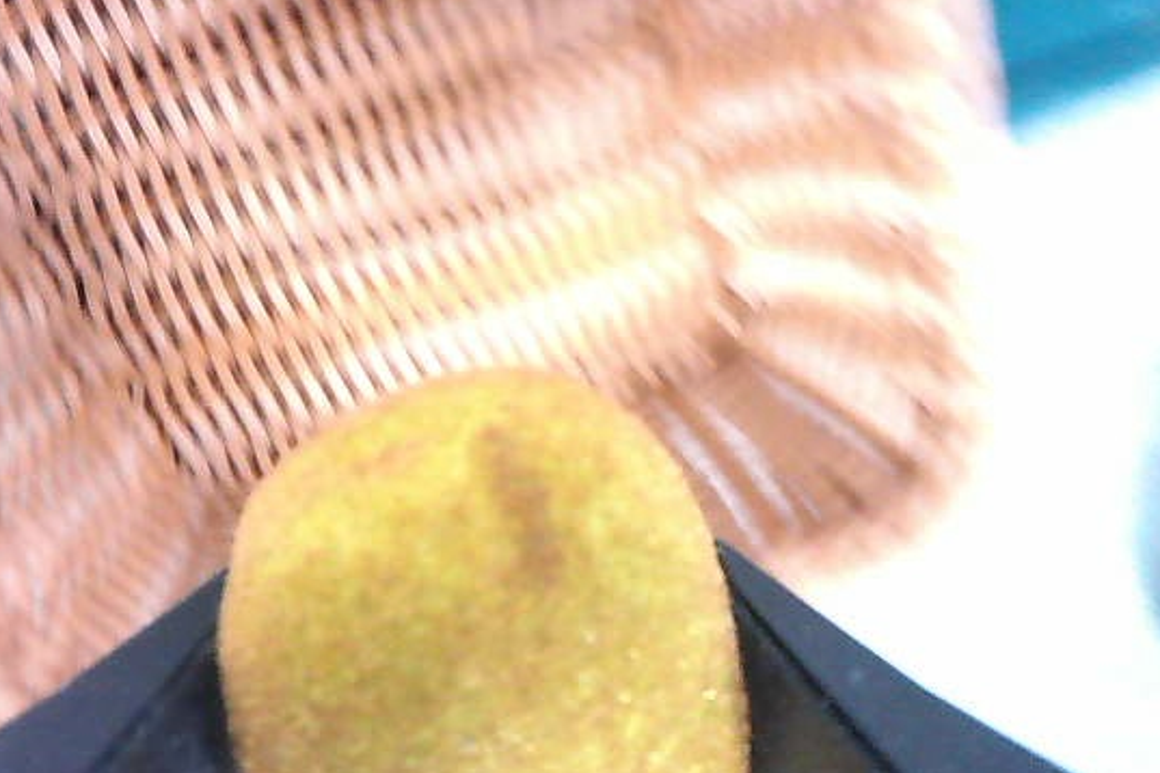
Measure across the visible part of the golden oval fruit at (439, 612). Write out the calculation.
Actual size ≈ 4.8 cm
Edges: (221, 612), (731, 612)
Size in pixels = 731 - 221 = 510 px
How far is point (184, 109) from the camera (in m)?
0.20
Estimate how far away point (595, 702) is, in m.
0.08
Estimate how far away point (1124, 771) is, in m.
0.27
